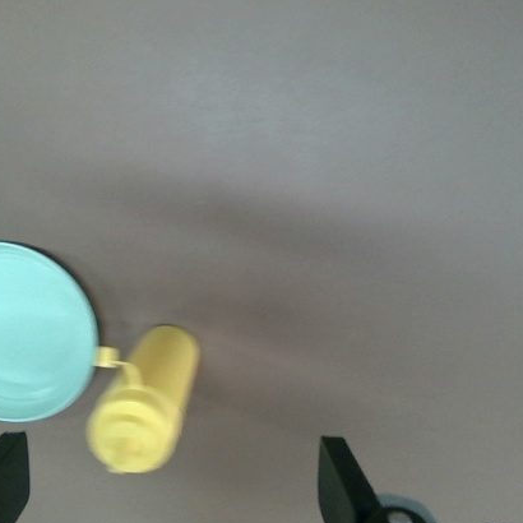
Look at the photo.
Q: if the hand moves 200 mm straight ahead, does it still fall short of the plate seen at x=1, y=322
Reply YES or NO.
A: YES
Q: Where does the plate seen at x=1, y=322 sit, left or right, with respect to the gripper?
A: For alignment with the plate seen at x=1, y=322, the direction of travel is left.
